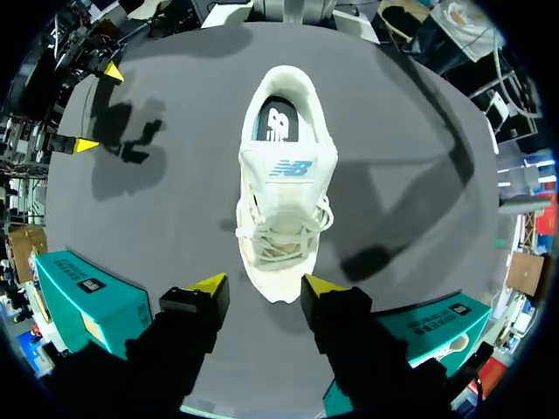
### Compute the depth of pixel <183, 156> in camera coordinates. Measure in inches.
approximately 10.5 inches

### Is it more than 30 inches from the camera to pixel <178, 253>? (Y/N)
N

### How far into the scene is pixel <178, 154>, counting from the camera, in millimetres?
approximately 268 millimetres

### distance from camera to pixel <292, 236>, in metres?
approximately 0.173 metres

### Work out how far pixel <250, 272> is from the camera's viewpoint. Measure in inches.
approximately 8.6 inches

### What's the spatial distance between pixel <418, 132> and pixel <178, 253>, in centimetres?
approximately 50.3 centimetres

